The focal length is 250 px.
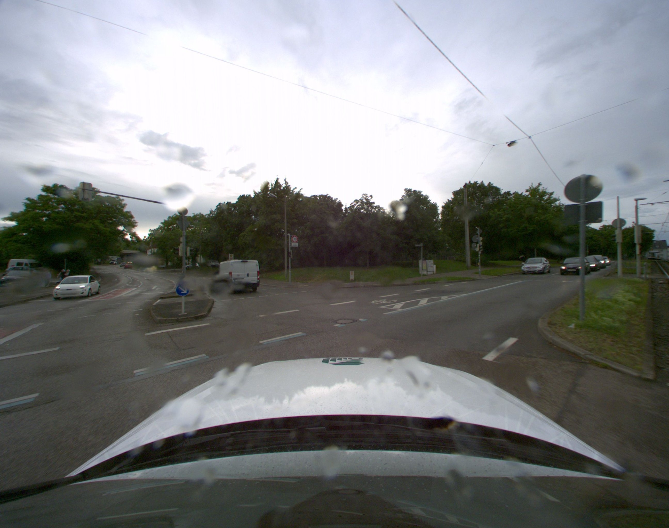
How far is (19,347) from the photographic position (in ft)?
18.3

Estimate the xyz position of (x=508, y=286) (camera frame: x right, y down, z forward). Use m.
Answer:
(9.47, 1.33, 14.00)

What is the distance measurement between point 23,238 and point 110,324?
41629 millimetres

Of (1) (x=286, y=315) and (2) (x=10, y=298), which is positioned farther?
(2) (x=10, y=298)

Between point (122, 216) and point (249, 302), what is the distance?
42.5 m

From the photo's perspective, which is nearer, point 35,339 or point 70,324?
point 35,339

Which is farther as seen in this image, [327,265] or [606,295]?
[327,265]

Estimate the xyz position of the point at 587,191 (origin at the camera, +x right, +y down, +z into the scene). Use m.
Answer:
(5.39, -1.52, 5.42)

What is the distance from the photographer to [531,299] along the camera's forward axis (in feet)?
30.5

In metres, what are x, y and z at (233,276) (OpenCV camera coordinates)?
(-6.72, 0.88, 15.97)

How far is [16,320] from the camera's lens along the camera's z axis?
31.5 feet

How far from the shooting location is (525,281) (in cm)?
1669

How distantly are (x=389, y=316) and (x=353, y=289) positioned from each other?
9512mm

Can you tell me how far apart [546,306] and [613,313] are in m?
1.78

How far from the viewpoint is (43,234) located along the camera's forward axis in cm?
3485

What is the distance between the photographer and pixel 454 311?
25.1ft

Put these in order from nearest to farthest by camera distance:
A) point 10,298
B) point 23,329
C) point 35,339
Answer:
point 35,339
point 23,329
point 10,298

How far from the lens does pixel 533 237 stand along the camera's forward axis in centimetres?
3545

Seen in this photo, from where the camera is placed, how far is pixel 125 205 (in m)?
42.6

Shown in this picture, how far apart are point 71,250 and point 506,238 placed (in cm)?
6131

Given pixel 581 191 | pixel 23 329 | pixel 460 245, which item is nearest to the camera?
pixel 581 191

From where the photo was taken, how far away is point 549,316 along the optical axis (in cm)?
574

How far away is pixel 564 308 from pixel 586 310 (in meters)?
0.48
